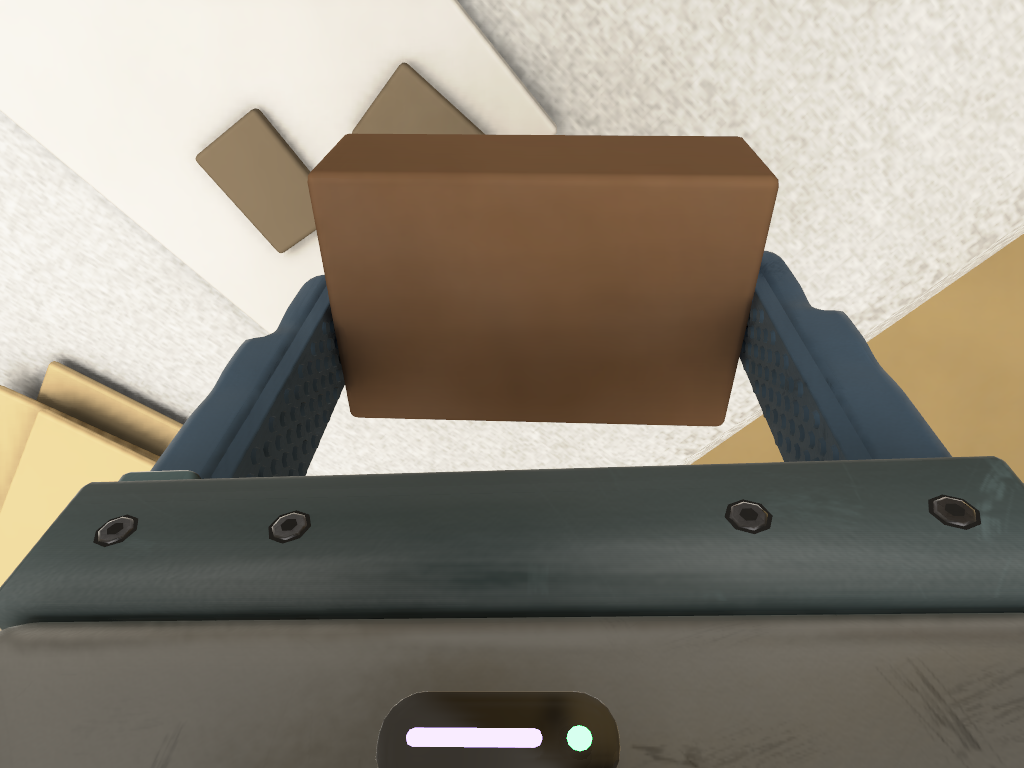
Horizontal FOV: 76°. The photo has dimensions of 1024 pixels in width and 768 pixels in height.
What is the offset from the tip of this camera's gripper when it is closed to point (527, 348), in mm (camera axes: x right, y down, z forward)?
(-3, 13, -17)

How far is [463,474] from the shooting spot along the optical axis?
0.260ft

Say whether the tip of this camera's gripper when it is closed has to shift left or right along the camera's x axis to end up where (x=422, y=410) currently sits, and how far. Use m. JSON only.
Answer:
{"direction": "left", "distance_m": 0.028}

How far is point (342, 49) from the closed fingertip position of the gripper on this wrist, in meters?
0.141

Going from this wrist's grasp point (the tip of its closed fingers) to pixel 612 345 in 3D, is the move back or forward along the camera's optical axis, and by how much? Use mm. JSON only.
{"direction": "back", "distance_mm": 18}

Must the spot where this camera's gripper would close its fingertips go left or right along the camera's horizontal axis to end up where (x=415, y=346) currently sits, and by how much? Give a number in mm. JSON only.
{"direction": "left", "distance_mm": 28}

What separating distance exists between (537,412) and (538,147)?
5.9 cm

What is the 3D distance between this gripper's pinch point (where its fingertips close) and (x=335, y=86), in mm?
140

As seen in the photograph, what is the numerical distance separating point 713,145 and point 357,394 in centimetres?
9.6

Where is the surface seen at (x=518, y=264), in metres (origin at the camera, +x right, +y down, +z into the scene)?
(0.001, -0.024, 0.134)

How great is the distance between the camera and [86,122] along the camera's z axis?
256mm

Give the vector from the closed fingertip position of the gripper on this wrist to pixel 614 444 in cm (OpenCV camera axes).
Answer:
(4.7, 5.2, 18.2)

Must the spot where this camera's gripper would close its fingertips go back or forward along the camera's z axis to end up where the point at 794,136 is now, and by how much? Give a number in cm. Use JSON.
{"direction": "forward", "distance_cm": 9.1}

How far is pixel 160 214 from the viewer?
27.6 cm

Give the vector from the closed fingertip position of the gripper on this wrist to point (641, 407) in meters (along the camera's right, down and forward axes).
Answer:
(0.024, 0.026, -0.009)

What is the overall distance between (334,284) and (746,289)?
8.5cm

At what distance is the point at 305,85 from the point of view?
0.244 meters

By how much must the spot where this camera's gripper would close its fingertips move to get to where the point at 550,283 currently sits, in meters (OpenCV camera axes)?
(0.002, 0.000, -0.026)

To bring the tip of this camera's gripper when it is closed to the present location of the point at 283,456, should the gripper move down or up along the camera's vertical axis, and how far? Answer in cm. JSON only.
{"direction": "down", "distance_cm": 3.4}

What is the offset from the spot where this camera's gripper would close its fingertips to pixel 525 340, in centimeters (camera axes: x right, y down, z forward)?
(-0.3, 1.1, -1.8)
